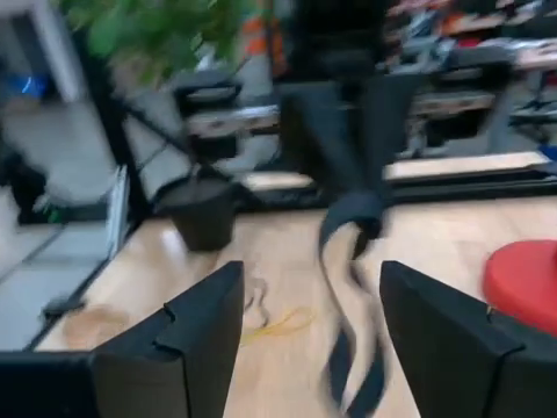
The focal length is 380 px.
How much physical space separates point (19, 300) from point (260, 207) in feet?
6.155

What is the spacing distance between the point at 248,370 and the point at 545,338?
34.6 centimetres

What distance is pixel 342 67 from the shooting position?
0.665 ft

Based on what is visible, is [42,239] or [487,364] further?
[42,239]

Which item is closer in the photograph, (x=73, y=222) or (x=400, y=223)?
(x=400, y=223)

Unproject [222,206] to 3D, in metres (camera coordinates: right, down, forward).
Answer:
(-0.082, -0.004, 0.543)

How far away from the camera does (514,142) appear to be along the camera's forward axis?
9.237 feet

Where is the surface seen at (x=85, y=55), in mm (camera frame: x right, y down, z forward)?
(-294, -234, 564)

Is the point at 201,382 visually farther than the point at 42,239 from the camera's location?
No

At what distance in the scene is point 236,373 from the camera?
1.214ft

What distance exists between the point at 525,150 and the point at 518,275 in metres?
2.746

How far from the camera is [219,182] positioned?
0.582 metres

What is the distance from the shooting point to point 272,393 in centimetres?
34.5

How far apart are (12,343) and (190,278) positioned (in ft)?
5.257

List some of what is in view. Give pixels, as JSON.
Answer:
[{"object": "band", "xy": [352, 289]}]

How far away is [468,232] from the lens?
52.6 centimetres

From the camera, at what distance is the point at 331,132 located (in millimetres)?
184

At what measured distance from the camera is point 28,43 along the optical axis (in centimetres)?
468.7
